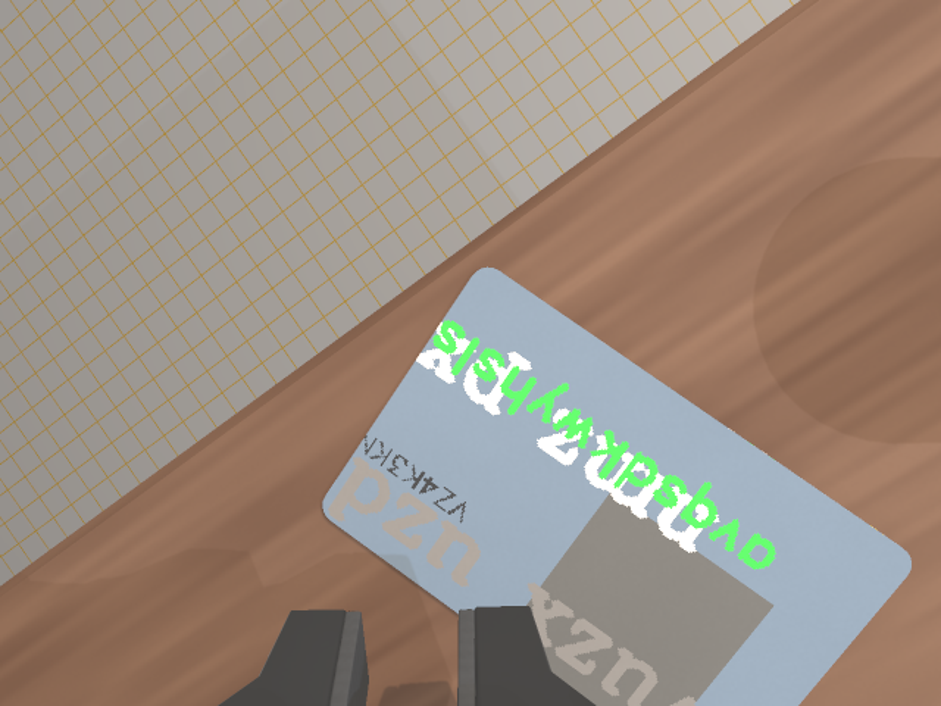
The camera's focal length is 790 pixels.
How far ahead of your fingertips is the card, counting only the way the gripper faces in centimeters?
about 2.2 cm

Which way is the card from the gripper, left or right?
right

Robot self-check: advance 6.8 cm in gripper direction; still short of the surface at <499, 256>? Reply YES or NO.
NO

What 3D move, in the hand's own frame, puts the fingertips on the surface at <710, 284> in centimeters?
right: 4.8 cm, up: 4.2 cm, forward: 3.6 cm

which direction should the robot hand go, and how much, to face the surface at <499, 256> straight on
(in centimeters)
right: 1.4 cm, up: 4.5 cm

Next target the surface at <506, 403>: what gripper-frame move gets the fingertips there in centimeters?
right: 1.5 cm, up: 2.2 cm, forward: 3.2 cm

